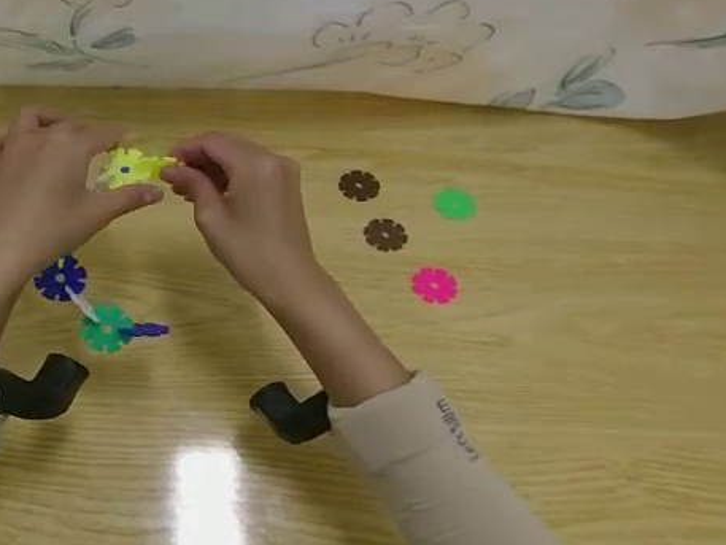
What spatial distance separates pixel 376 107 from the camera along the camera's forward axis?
0.693 m

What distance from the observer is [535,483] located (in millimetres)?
541

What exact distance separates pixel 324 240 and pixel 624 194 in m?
0.251

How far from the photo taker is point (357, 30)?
54.5 cm

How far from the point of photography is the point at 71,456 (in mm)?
465

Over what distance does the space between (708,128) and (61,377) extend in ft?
2.010

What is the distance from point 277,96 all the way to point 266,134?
4.9 centimetres

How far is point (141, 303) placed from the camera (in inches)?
21.09

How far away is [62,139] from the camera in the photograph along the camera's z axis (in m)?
0.363

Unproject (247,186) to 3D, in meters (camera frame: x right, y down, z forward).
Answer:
(-0.060, -0.052, 0.407)

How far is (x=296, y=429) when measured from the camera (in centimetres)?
44.5

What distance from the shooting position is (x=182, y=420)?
0.500 m

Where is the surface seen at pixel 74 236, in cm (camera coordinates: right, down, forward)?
(-15.0, -2.1, 37.9)

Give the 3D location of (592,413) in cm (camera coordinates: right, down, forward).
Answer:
(14.6, 10.4, 57.9)

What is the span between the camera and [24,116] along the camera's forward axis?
1.320 ft
